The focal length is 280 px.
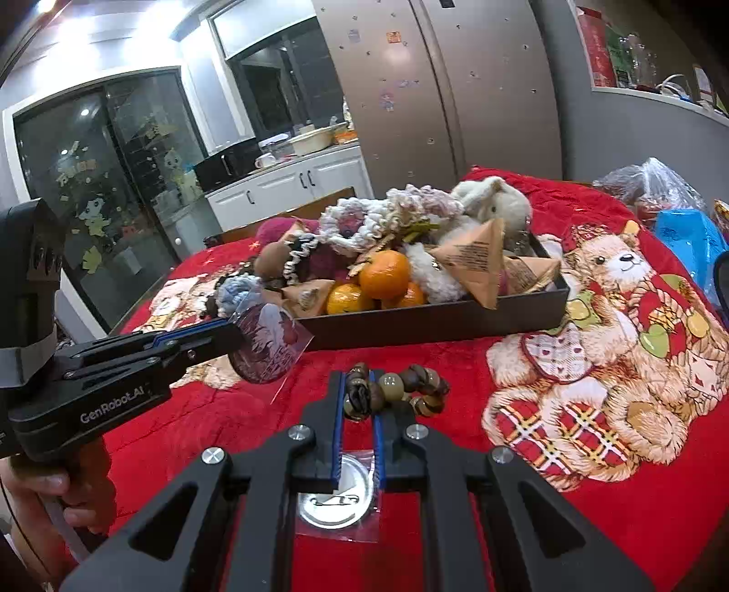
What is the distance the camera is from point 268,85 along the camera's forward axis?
1.64 m

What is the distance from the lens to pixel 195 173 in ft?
5.75

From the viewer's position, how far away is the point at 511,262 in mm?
195

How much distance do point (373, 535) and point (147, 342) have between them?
7.17 inches

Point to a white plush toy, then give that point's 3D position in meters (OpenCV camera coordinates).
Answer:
(496, 201), at (0.135, -0.100, 0.234)

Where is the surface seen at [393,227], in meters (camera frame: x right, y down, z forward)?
(0.032, -0.069, 0.239)

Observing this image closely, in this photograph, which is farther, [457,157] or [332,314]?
[457,157]

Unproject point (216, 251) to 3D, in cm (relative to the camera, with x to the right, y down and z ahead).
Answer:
(-32.2, -12.3, 57.9)

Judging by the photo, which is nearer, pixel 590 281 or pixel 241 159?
pixel 590 281

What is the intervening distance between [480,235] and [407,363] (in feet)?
0.36

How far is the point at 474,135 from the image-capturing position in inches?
36.11

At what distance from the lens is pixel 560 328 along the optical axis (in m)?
0.18

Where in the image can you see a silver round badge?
[335,499]

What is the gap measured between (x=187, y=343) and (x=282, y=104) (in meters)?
2.32

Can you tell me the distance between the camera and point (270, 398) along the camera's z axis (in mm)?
219

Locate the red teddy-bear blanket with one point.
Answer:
(592, 509)

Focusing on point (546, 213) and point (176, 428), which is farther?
point (546, 213)

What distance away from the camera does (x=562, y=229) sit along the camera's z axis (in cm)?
27.6

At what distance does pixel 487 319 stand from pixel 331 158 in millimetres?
1621

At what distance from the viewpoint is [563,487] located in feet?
0.33
